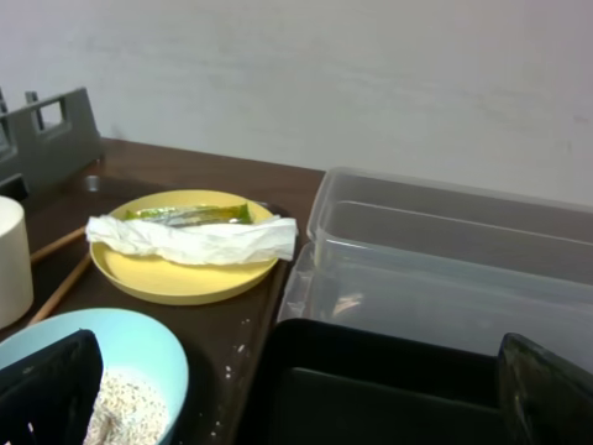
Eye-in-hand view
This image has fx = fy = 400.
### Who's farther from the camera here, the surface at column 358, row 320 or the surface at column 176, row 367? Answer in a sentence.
As for the surface at column 358, row 320 and the surface at column 176, row 367, the farther away is the surface at column 358, row 320.

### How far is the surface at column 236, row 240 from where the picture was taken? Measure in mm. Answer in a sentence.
Relative to the camera, the surface at column 236, row 240 sits at a depth of 380 mm.

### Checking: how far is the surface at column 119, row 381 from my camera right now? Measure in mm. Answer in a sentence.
Along the camera's viewing axis, the surface at column 119, row 381 is 258 mm out.

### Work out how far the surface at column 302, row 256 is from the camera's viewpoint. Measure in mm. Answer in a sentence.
The distance from the camera to the surface at column 302, row 256 is 409 mm.

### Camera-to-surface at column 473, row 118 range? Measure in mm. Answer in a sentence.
The depth of the surface at column 473, row 118 is 538 mm.

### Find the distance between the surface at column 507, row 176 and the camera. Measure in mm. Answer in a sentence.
The picture puts the surface at column 507, row 176 at a depth of 565 mm.

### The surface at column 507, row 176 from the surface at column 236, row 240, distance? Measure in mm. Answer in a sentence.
From the surface at column 507, row 176 to the surface at column 236, row 240 it is 408 mm.

